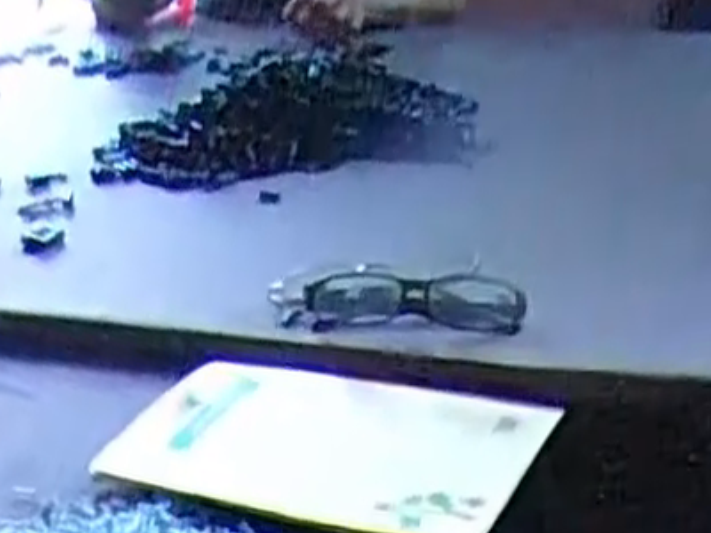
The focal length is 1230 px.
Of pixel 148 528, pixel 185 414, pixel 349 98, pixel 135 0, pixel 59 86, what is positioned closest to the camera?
pixel 148 528

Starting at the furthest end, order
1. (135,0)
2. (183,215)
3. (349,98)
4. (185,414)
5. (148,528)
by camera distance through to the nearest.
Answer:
(135,0) > (349,98) > (183,215) > (185,414) > (148,528)

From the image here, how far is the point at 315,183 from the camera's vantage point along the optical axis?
1092 mm

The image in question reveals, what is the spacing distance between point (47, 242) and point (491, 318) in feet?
1.21

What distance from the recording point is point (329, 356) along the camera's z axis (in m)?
0.74

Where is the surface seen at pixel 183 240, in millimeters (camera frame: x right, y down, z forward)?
(-159, -24, 1138)

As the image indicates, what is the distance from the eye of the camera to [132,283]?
1.22 metres

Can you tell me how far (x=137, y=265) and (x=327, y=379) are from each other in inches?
20.33

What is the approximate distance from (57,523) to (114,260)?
62.5 cm

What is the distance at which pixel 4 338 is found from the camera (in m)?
0.78

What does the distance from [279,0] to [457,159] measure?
22.35 inches

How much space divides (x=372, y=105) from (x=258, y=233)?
191 mm

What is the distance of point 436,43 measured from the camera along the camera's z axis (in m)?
1.09

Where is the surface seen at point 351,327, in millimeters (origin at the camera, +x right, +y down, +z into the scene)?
(-3, 37, 746)

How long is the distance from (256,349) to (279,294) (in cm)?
5.5

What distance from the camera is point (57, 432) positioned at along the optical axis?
0.70 meters

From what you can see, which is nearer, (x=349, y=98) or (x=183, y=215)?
(x=183, y=215)

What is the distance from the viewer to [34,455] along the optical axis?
67.5 centimetres

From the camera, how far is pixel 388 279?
2.552 ft

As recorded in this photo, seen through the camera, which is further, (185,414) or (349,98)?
(349,98)

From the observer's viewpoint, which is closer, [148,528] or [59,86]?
[148,528]

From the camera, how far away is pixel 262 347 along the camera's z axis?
756 millimetres

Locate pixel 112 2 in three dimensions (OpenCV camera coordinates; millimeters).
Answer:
(-341, -371, 1715)
